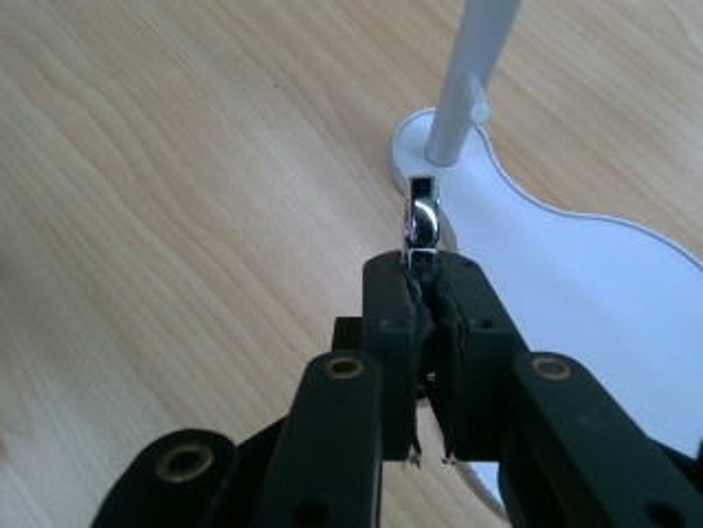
<question>Which is nearer in depth, the point at x=181, y=31 or the point at x=403, y=350?</question>
<answer>The point at x=403, y=350</answer>
<question>Which of the point at x=372, y=106 and the pole at x=466, y=82 is the camera farther from?</question>
<answer>The point at x=372, y=106</answer>
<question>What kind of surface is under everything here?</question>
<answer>Light wood-grain surface</answer>
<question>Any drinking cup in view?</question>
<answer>No, none visible.</answer>
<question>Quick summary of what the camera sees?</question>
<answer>A black gripper holds a small shiny metal piece near a white stand with a curved base and an upright post.</answer>
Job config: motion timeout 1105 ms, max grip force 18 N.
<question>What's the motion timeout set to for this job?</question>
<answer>The motion timeout is 1105 ms.</answer>
